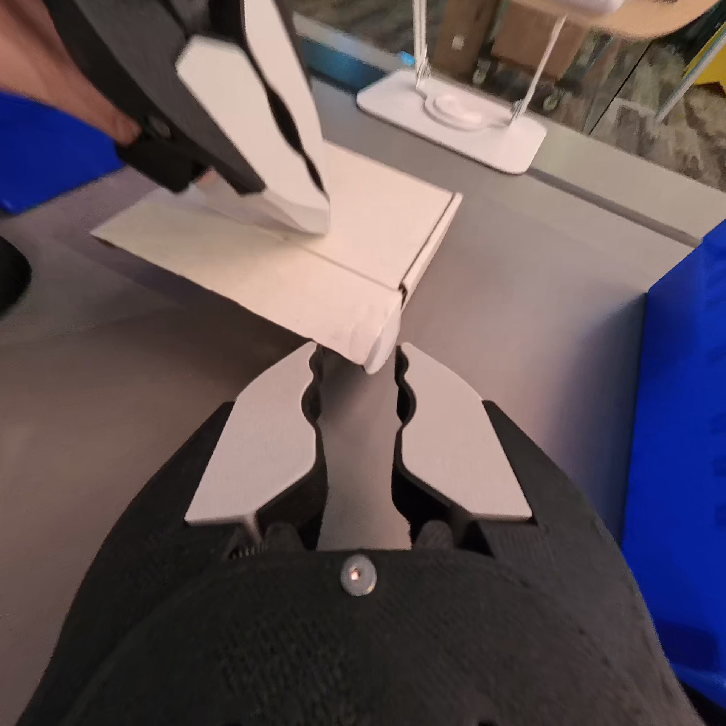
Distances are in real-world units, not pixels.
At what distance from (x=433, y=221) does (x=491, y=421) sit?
5.90 inches

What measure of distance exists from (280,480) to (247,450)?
14 millimetres

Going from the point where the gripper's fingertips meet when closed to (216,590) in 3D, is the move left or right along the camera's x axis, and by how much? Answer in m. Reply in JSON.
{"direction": "left", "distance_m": 0.022}

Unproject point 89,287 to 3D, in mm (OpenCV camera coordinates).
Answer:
(-175, -48, 195)

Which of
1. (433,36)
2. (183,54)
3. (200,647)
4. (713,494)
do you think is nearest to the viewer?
(200,647)

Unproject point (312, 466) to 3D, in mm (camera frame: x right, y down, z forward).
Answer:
(-12, 25, 73)

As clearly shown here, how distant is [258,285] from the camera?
15.0 cm

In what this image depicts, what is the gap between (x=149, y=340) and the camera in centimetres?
18.3

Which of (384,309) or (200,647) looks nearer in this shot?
(200,647)

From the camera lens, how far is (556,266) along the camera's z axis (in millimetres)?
277

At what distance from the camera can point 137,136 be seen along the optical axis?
0.109 meters

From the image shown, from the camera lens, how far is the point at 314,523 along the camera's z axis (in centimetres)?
14.8

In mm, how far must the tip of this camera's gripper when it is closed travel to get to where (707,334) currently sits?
210

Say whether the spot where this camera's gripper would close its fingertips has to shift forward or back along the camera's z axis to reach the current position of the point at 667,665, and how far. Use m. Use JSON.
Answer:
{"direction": "back", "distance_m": 0.101}

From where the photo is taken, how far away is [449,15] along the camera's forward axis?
228.2cm

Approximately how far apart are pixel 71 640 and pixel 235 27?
6.53 inches

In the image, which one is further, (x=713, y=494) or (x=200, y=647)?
(x=713, y=494)

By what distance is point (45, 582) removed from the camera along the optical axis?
12.4 cm

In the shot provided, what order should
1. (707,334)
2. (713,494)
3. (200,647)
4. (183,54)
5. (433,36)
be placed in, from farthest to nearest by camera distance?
(433,36), (707,334), (713,494), (183,54), (200,647)

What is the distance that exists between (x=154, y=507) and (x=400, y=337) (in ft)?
0.559

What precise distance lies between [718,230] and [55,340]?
446mm

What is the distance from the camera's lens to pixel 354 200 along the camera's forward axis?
0.626ft

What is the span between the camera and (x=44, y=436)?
15.0 centimetres

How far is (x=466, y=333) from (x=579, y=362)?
0.086 m

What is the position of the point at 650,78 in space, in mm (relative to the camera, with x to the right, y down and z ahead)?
(2971, -2948, 3151)

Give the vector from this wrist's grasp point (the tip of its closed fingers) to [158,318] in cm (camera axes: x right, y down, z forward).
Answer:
(-12.7, -2.1, 4.6)

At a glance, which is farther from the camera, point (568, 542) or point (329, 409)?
point (329, 409)
